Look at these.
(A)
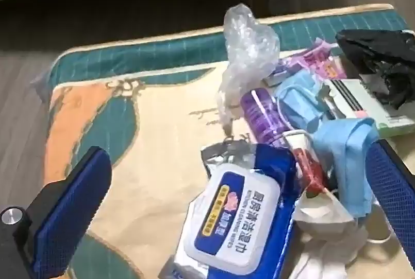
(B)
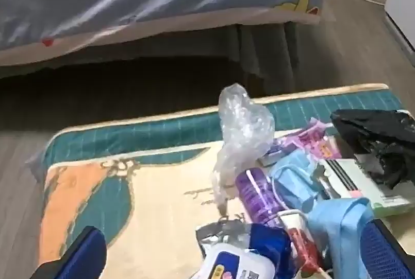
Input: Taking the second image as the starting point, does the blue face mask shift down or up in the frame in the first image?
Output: up
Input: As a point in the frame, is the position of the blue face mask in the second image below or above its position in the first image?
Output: below
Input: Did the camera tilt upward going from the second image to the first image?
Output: no
